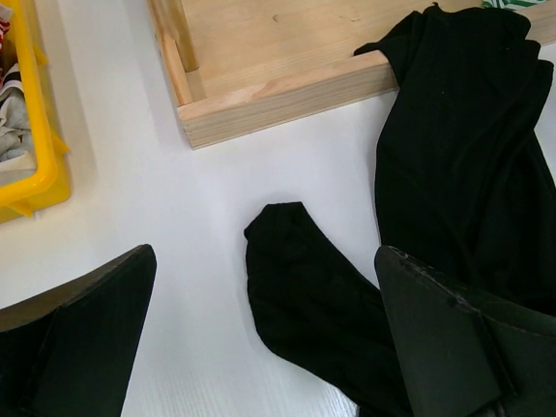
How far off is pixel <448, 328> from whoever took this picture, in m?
Around 0.092 m
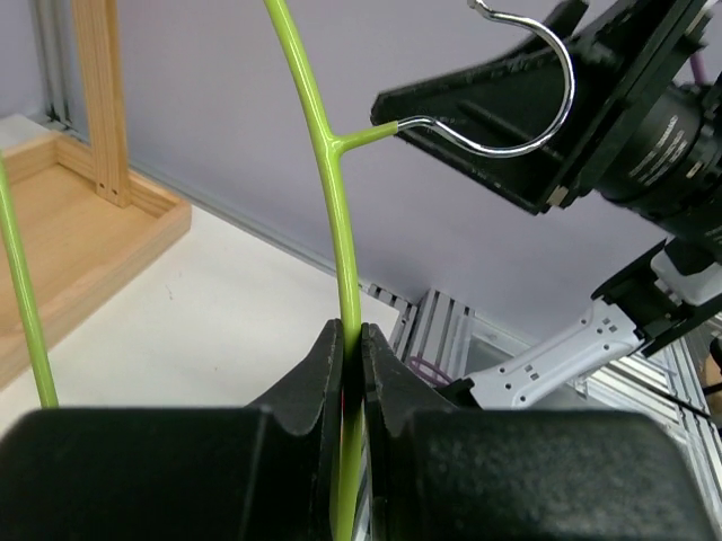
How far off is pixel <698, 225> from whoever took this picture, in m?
Around 0.221 m
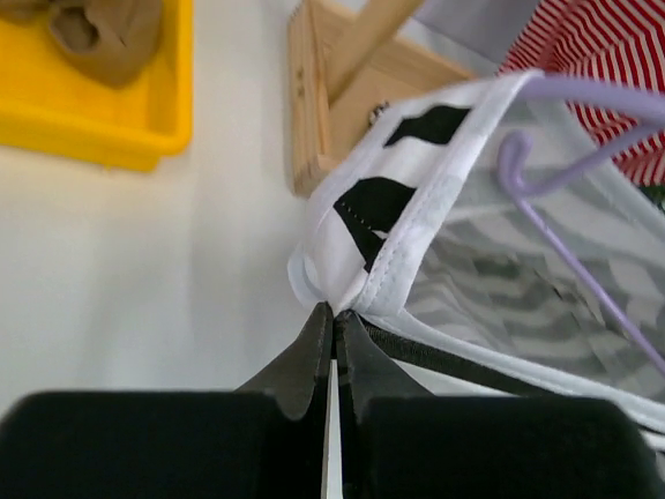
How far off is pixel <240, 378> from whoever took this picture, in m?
Around 0.341 m
